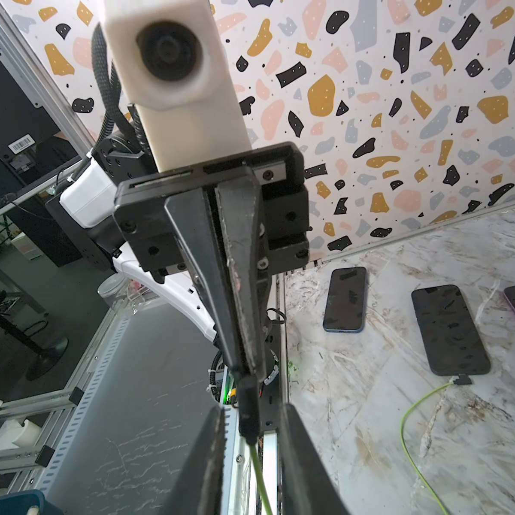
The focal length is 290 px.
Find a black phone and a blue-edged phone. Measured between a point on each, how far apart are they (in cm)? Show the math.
Black phone: pixel (457, 355), depth ≈ 40.6 cm
Blue-edged phone: pixel (348, 280), depth ≈ 58.7 cm
Offset in the image plane ≈ 12.6 cm
Depth offset = 58.7 − 40.6 = 18.1 cm
Total distance = √(offset in the image plane² + depth offset²) = √(12.6² + 18.1²) = 22.1 cm
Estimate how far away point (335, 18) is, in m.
0.493
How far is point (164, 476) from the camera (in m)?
0.457
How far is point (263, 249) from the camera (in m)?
0.153
